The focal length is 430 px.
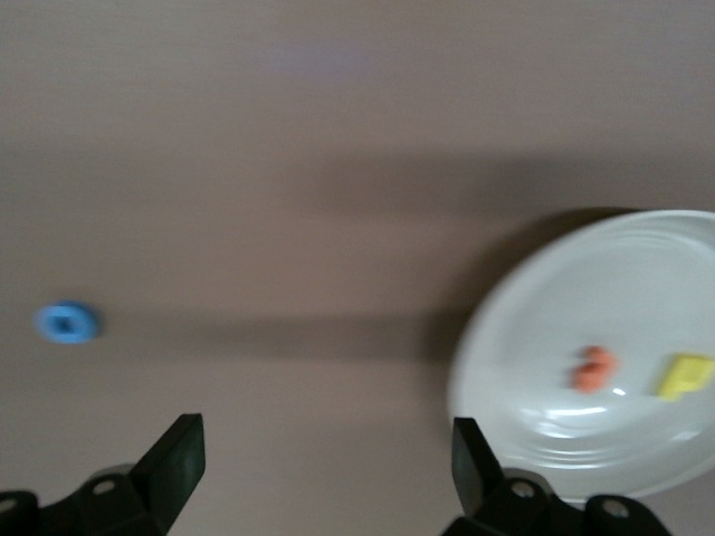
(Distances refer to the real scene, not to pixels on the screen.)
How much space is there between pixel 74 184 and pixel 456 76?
19.7 centimetres

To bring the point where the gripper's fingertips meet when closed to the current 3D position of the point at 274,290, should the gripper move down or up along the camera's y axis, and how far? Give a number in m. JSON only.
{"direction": "up", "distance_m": 0.048}

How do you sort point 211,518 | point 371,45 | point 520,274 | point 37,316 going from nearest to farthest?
point 371,45, point 520,274, point 37,316, point 211,518

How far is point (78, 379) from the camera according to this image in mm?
261

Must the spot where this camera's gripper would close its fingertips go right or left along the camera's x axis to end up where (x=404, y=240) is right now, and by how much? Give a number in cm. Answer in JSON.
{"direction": "right", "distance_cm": 3.5}

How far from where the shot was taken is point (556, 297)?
9.65 inches

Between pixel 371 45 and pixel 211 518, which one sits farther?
pixel 211 518

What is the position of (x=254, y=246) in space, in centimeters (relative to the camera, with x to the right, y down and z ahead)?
(-5.7, -1.3, 23.2)

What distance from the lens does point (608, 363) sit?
263mm

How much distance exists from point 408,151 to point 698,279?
0.183 m

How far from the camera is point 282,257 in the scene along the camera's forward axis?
0.235 meters

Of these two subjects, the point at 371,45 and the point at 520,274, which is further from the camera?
the point at 520,274

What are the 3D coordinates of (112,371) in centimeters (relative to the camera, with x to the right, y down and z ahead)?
(-15.0, 6.1, 25.9)

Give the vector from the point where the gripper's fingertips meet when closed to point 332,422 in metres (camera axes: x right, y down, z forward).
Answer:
(-0.007, 0.040, 0.117)

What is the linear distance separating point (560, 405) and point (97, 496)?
0.260 meters

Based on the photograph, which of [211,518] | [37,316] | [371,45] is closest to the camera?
[371,45]

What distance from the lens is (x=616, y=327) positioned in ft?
0.839

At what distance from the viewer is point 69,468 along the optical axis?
28.7 centimetres

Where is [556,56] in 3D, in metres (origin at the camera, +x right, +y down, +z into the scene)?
(0.093, -0.101, 0.202)

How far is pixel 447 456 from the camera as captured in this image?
0.968ft

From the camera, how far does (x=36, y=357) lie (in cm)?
25.4

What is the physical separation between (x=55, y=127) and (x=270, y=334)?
15.0 centimetres

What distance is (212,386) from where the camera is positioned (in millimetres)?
266

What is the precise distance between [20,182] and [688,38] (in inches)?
13.04

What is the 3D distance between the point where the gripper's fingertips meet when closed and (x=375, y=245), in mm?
104

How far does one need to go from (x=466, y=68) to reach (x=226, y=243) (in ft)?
0.489

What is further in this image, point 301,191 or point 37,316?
point 37,316
